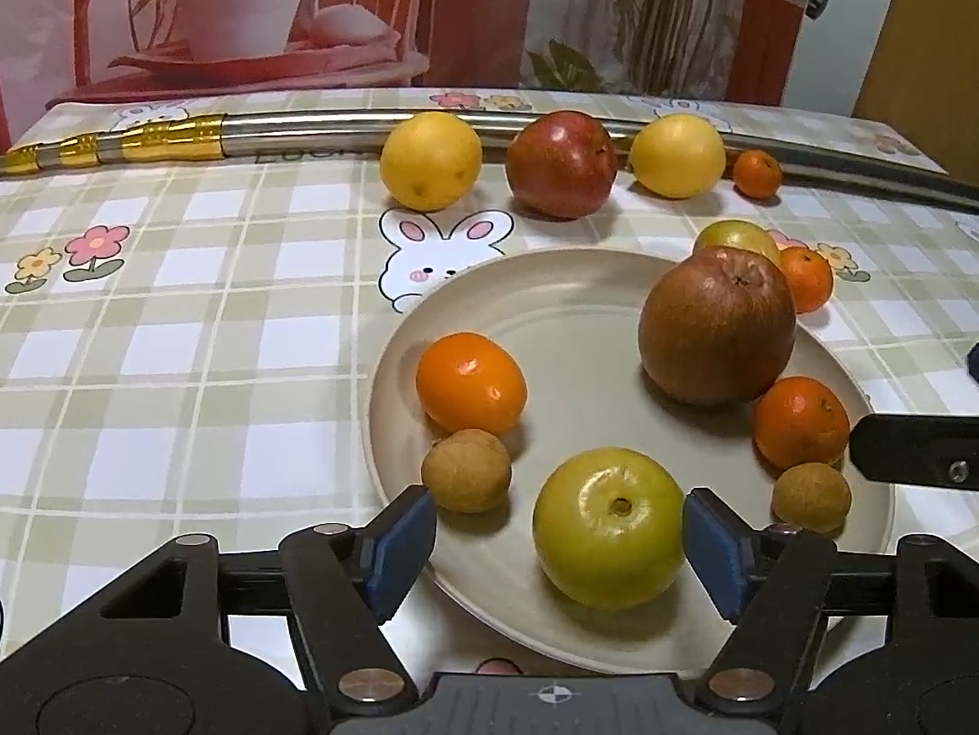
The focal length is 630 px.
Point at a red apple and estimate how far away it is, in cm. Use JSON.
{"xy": [561, 164], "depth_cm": 31.0}
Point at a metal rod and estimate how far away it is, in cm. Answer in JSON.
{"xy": [299, 137], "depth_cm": 35.0}
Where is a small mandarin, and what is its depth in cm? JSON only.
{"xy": [757, 175], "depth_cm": 38.8}
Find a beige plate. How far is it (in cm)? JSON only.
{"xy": [568, 322], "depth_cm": 26.3}
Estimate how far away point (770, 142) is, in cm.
41.5
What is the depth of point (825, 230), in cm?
38.5
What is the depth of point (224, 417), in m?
0.209
